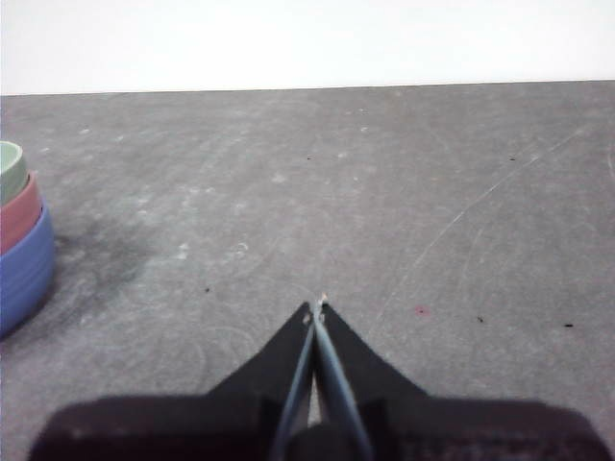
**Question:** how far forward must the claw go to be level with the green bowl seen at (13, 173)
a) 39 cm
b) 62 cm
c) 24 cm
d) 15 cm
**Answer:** d)

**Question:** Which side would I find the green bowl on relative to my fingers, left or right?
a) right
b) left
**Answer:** b)

